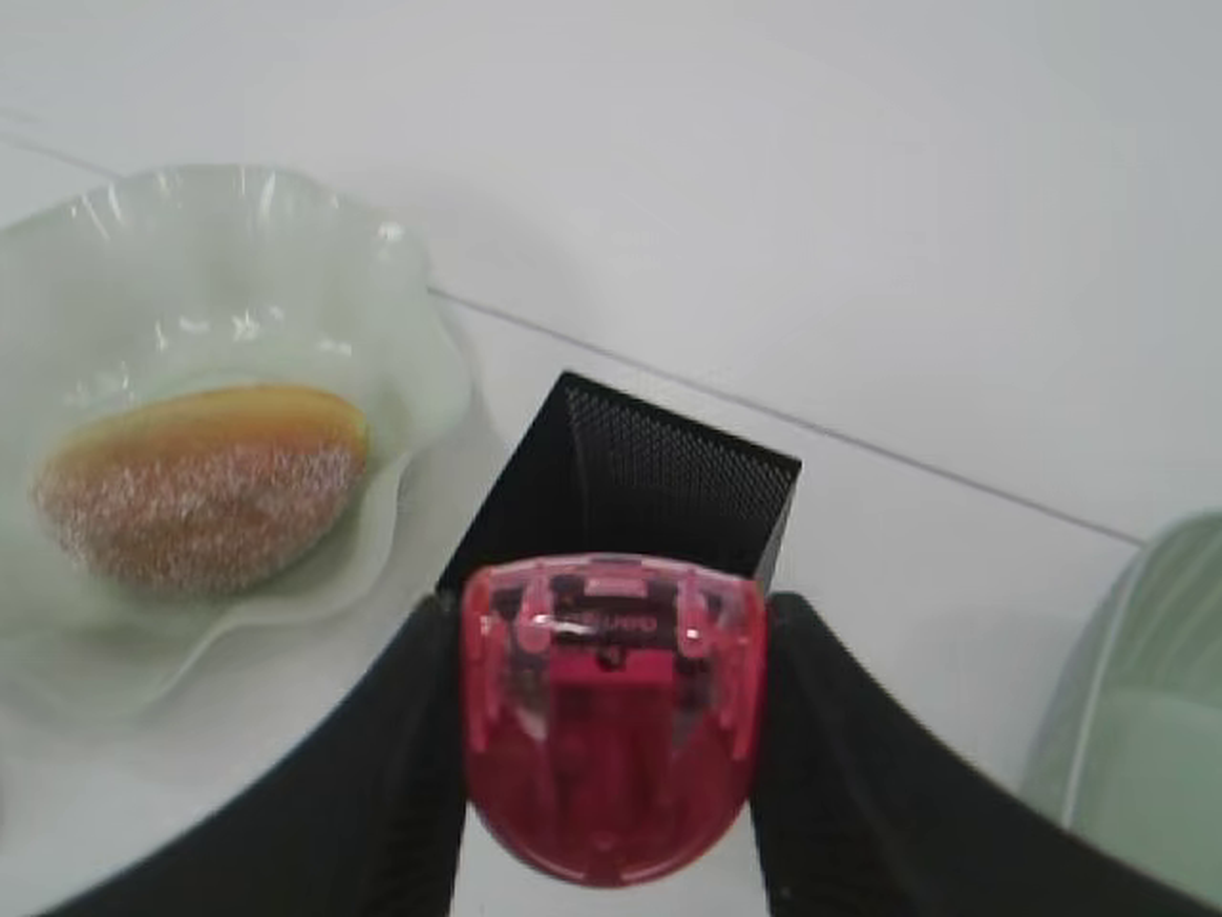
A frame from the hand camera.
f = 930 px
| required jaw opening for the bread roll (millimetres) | 69 |
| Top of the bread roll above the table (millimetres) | 63 |
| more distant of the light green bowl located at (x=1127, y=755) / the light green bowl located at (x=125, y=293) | light green bowl located at (x=125, y=293) |
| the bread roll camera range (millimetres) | 305 |
